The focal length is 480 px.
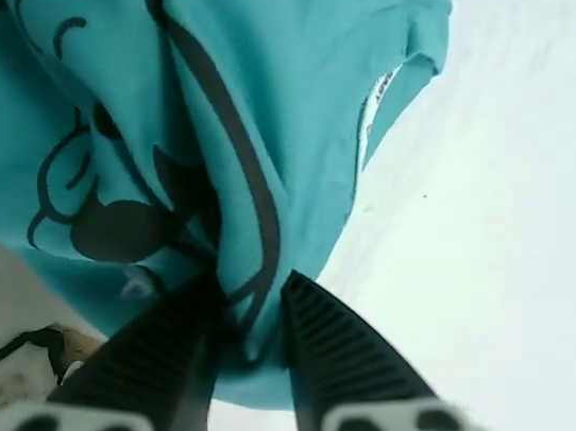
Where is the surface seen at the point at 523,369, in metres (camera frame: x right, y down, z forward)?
(0.109, 0.072, 0.227)

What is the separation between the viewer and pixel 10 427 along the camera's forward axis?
0.07m

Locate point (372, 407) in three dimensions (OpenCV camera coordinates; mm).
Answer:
(14, 32, 81)

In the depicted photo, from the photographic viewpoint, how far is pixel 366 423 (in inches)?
3.02

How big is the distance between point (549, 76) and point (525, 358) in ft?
0.41

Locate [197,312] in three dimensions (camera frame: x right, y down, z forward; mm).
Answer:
(-21, 23, 111)

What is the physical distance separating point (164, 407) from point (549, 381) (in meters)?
0.21

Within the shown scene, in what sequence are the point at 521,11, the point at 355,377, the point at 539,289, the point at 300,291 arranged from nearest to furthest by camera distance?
the point at 355,377
the point at 300,291
the point at 521,11
the point at 539,289

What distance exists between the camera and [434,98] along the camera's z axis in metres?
0.18

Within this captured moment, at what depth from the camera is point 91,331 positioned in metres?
0.21

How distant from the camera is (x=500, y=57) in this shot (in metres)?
0.17

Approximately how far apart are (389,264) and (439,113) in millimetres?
65

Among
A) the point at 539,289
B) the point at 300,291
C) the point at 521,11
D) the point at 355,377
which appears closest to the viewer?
the point at 355,377

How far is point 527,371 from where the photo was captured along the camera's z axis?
0.747 feet

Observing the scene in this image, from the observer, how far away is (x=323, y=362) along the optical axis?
0.09 m

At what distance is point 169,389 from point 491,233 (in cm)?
15.4

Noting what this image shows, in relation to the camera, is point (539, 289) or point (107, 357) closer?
point (107, 357)

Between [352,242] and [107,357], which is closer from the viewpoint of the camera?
[107,357]

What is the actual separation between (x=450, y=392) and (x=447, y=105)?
135mm

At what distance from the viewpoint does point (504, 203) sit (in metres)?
0.19

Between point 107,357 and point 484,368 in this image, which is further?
point 484,368

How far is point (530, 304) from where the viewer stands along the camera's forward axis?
212mm

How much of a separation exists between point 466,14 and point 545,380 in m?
0.17
